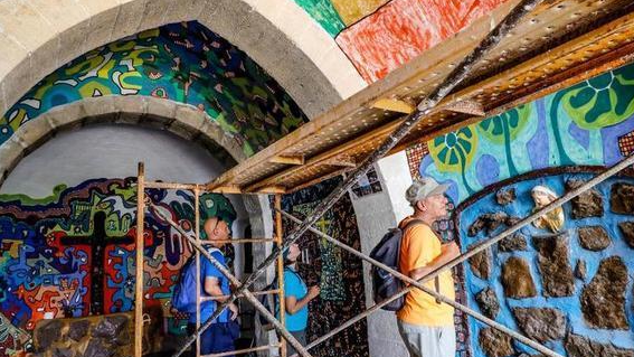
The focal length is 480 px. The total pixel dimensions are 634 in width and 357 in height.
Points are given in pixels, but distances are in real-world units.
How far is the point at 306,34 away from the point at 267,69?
613 millimetres

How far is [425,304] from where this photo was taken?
2828 millimetres

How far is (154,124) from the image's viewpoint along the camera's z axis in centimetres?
601

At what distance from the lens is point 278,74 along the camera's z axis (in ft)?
14.1

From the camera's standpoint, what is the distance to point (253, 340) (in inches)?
266

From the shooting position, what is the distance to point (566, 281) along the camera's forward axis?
2939mm

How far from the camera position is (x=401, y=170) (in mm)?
3991

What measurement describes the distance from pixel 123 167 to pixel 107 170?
26 cm

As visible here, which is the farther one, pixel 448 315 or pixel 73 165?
pixel 73 165

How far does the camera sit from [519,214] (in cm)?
316

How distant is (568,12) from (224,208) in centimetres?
670

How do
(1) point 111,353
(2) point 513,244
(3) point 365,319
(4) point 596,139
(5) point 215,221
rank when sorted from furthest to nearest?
(1) point 111,353 → (3) point 365,319 → (5) point 215,221 → (2) point 513,244 → (4) point 596,139

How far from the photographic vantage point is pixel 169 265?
8321mm

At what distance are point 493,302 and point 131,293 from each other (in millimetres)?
6484

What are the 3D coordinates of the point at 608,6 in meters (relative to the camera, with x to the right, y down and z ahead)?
(0.78, -0.46, 1.27)

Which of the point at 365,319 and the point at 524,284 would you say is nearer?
the point at 524,284

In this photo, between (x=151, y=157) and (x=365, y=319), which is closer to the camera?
(x=365, y=319)

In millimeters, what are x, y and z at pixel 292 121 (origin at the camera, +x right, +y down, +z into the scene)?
(-251, -588, 5004)

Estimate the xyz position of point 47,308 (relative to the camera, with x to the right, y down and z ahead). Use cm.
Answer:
(-410, 198, 744)

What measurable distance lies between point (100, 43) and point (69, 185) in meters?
4.75

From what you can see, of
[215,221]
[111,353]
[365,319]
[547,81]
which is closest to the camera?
[547,81]

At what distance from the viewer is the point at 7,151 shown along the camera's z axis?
4811 mm

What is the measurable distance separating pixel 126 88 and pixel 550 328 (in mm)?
4522
